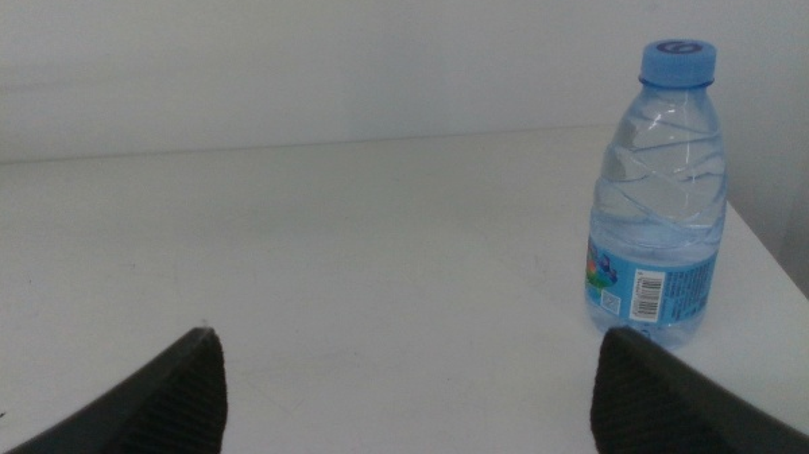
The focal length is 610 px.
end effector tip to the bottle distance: 22.3 centimeters
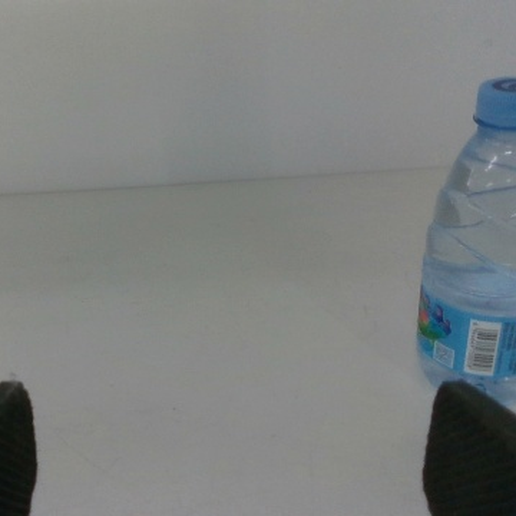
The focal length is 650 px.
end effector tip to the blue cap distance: 22.3 centimeters
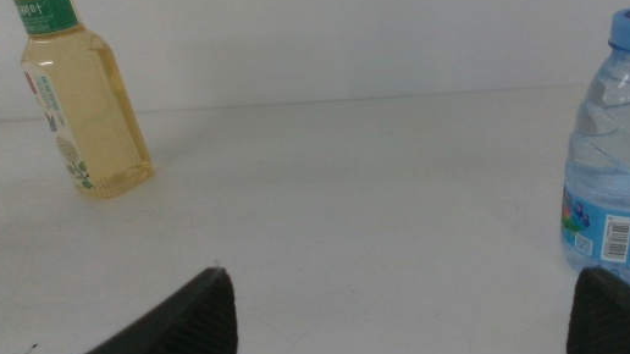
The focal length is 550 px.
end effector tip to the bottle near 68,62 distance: 41.9 centimeters
